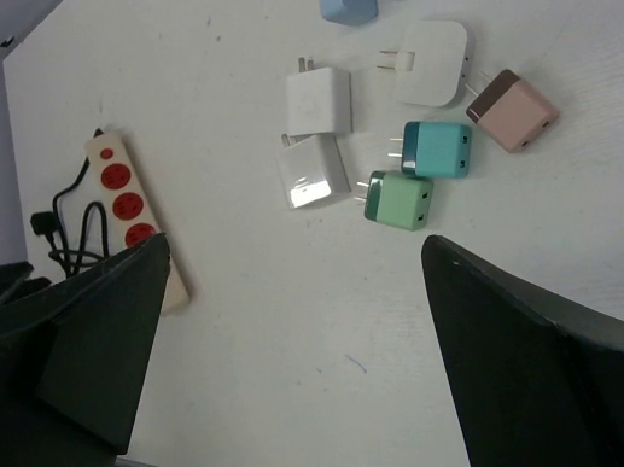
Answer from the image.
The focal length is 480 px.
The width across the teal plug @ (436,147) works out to 4.9 cm.
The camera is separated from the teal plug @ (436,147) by 34.9 cm.
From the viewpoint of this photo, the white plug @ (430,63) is 36.0 cm away.
